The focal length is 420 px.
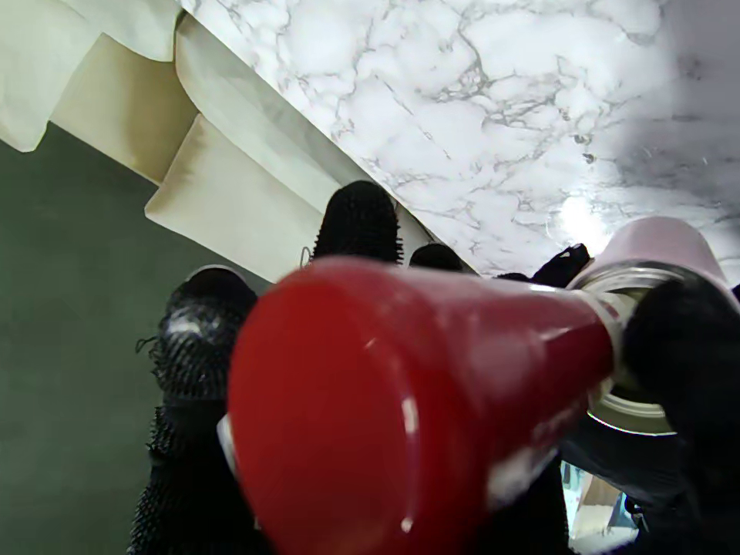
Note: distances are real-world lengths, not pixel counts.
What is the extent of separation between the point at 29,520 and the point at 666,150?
75.2 centimetres

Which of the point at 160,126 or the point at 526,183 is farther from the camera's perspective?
the point at 160,126

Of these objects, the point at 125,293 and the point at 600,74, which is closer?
the point at 600,74

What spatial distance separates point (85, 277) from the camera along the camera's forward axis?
49.8cm

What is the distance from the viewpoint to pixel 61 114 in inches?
17.65

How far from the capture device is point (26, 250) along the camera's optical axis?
1.472 ft

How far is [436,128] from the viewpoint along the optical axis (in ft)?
1.299

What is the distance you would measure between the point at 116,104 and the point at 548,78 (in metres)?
0.453

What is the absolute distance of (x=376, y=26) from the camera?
0.307 m

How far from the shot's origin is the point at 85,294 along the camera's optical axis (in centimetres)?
50.4

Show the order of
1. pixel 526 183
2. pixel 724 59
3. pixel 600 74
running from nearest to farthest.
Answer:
pixel 724 59 < pixel 600 74 < pixel 526 183

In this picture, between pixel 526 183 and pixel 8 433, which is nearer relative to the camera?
pixel 526 183

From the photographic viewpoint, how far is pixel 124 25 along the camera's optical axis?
0.465 metres

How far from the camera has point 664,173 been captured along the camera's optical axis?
0.320 m

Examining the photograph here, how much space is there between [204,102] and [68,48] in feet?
0.464

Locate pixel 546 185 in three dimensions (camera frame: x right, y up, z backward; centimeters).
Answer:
(17.5, 9.1, -40.9)

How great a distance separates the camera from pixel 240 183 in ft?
2.015

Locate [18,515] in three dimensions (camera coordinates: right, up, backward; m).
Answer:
(-0.404, -0.274, -0.498)

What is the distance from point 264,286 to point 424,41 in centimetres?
47.0

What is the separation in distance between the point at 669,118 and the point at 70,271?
1.911 ft

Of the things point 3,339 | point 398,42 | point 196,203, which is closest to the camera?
point 398,42

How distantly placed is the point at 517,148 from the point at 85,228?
1.532 feet

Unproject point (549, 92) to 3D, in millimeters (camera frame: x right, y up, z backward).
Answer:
(129, 133, -295)
